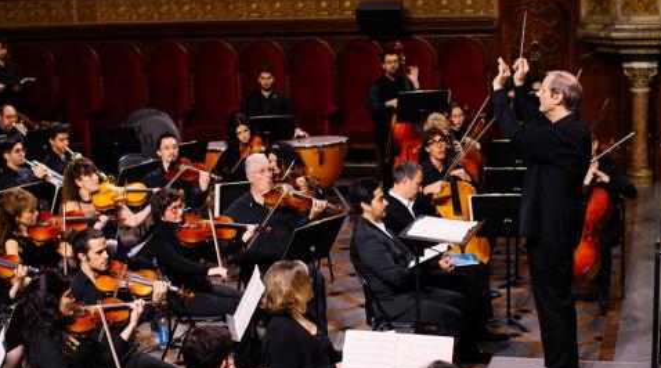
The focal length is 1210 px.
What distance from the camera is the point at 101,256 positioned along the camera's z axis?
697 centimetres

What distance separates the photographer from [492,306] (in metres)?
8.81

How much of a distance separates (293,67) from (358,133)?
111 cm

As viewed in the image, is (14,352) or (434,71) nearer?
(14,352)

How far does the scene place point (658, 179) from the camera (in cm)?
1163

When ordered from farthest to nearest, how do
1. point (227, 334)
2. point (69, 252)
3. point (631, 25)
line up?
point (631, 25), point (69, 252), point (227, 334)

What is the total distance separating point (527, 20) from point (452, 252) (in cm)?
478

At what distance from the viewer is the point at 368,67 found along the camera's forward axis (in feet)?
42.5

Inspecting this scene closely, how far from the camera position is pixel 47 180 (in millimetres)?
9561

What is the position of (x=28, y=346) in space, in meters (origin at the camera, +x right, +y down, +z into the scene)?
(-1.46, 0.78, 5.85)

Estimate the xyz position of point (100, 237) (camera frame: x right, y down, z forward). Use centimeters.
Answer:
(-132, 31, 696)

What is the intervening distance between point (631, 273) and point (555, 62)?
386 centimetres

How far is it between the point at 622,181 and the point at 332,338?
2.30 m

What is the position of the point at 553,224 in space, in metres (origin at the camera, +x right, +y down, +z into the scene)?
(1.05, 0.19, 5.70)

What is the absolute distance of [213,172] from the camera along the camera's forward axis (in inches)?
401

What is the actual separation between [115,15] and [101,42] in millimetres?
401

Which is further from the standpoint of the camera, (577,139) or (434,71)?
(434,71)

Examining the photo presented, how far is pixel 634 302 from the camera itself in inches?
321

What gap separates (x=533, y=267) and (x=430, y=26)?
7.13 meters

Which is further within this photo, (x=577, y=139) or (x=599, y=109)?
(x=599, y=109)

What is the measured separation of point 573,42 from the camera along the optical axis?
12125 millimetres

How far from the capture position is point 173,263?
7.63 m

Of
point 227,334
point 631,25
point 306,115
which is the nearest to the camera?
point 227,334
